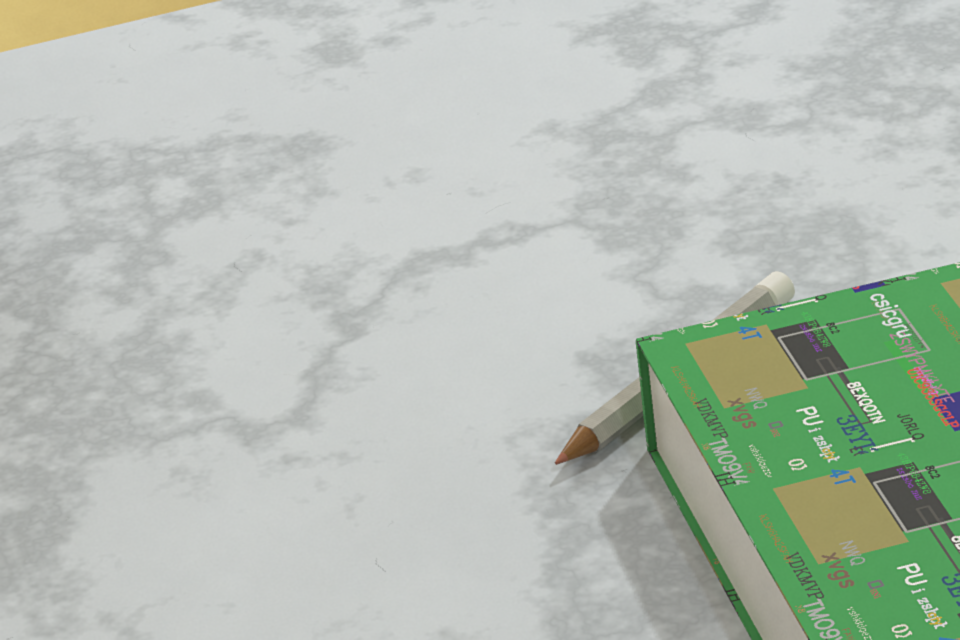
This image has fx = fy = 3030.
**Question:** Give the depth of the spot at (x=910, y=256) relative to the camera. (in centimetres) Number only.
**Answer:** 79.9

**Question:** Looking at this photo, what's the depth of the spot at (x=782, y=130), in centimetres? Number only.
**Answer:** 86.6

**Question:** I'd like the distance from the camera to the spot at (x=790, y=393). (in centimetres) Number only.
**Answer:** 69.2

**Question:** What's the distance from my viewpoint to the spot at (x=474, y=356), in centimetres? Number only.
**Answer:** 78.3

